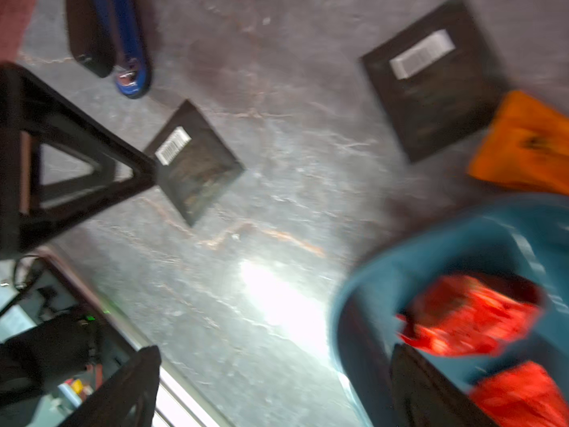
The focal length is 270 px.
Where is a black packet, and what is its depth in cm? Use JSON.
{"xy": [440, 86], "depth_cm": 20.6}
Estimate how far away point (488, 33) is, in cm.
19.7
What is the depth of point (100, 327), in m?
0.302
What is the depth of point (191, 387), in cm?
28.4
